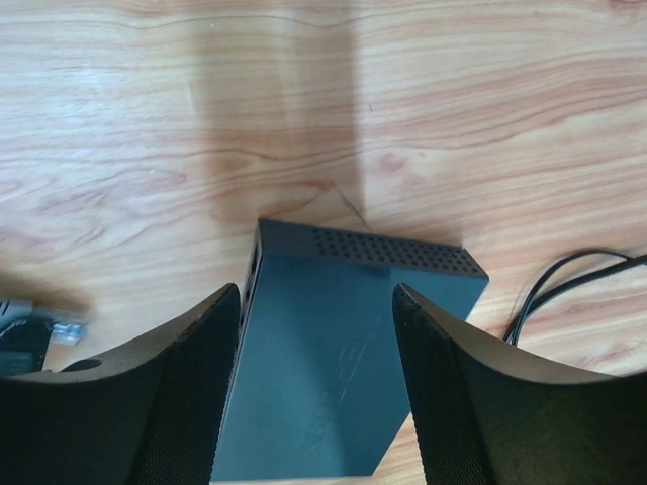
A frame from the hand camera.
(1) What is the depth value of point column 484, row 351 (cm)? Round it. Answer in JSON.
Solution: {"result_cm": 8}
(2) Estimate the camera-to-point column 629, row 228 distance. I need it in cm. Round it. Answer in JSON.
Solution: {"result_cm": 20}
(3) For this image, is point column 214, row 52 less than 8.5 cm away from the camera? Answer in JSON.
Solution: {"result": false}
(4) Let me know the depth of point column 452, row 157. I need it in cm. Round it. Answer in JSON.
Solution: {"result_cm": 16}
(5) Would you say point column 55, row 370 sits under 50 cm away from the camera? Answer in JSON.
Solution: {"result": true}
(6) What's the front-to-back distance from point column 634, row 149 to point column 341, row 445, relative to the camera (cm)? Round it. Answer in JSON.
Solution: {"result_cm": 5}
